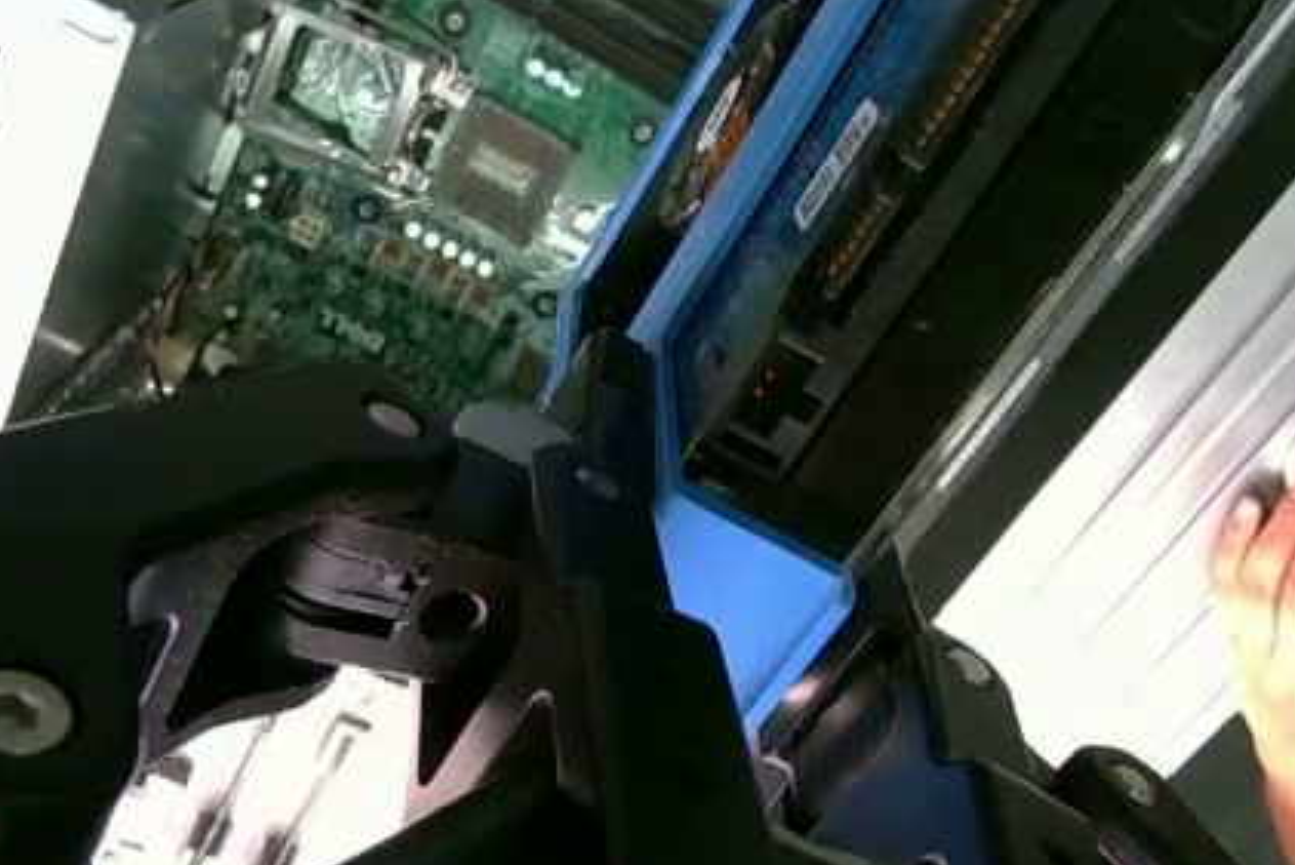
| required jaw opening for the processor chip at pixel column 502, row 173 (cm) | 4.1 |
